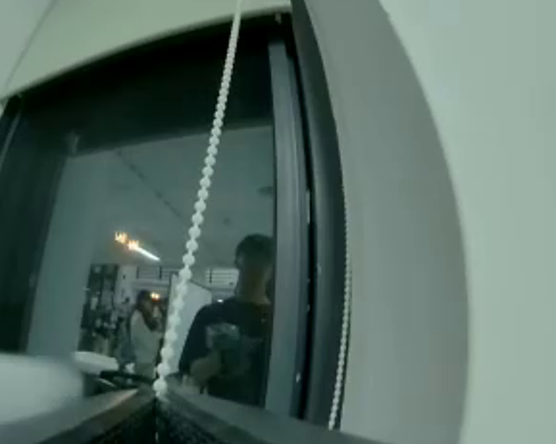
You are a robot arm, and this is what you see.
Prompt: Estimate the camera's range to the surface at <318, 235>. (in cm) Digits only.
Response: 35.7

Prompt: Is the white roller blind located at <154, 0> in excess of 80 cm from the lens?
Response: no

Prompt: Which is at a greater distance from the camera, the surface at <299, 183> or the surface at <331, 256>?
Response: surface at <299, 183>

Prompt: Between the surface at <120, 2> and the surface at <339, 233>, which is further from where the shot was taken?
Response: surface at <120, 2>

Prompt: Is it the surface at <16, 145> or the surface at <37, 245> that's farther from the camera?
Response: surface at <16, 145>

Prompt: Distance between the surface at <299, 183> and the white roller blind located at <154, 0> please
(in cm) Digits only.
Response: 54.2

